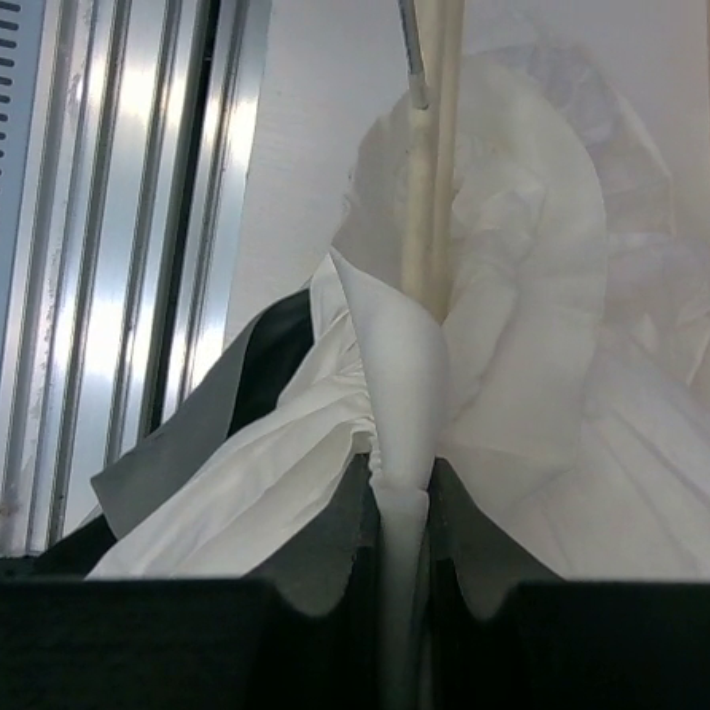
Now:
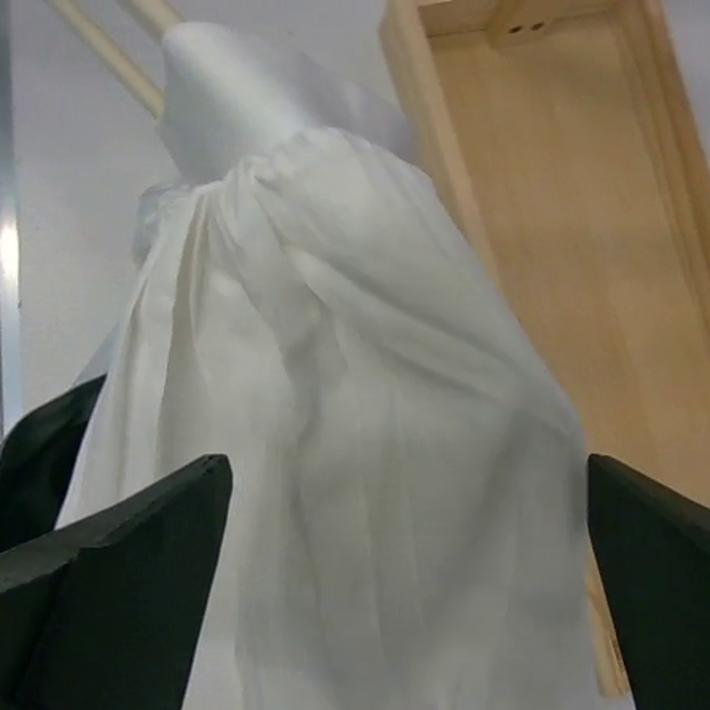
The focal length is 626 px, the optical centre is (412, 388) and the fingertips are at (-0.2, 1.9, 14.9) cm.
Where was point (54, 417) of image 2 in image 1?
[289, 314]
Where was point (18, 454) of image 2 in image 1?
[256, 344]
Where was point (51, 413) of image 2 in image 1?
[286, 309]
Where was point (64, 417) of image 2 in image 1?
[297, 317]
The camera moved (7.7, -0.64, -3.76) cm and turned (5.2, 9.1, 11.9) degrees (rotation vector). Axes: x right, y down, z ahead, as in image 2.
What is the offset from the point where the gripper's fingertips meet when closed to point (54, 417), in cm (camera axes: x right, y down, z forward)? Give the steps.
Match in image 1: (289, 314)
Lens distortion: small
With the camera's turn undone = (289, 314) rotated by (-5.2, -9.1, -11.9) degrees = (176, 407)
Parallax in x = 176 − 54 = 122 px
Pixels from centre = 176 − 412 = -236 px
Depth = (focal length × move right − pixels from centre × move ahead) ÷ parallax = (626 × 7.7 − (-236) × (-3.76)) ÷ 122 = (4820.2 − 887.36) ÷ 122 = 3932.84 ÷ 122 = 32.2 cm
Right of the camera ≈ -18.6 cm
Down from the camera ≈ 1.5 cm
Offset = (right, down, depth) − fingertips = (-18.6, 1.5, 32.2) − (-0.2, 1.9, 14.9) = (-18.4, -0.4, 17.3) cm
Between the fingers? no
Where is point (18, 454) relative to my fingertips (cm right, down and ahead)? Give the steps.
Match in image 1: (256, 344)
Lens distortion: small
With the camera's turn undone = (256, 344) rotated by (-5.2, -9.1, -11.9) degrees = (146, 445)
Parallax in x = 146 − 18 = 128 px
Pixels from centre = 146 − 412 = -266 px
Depth = (focal length × move right − pixels from centre × move ahead) ÷ parallax = (626 × 7.7 − (-266) × (-3.76)) ÷ 128 = (4820.2 − 1000.16) ÷ 128 = 3820.04 ÷ 128 = 29.8 cm
Right of the camera ≈ -19.0 cm
Down from the camera ≈ 3.2 cm
Offset = (right, down, depth) − fingertips = (-19.0, 3.2, 29.8) − (-0.2, 1.9, 14.9) = (-18.8, 1.3, 14.9) cm
Between the fingers? no
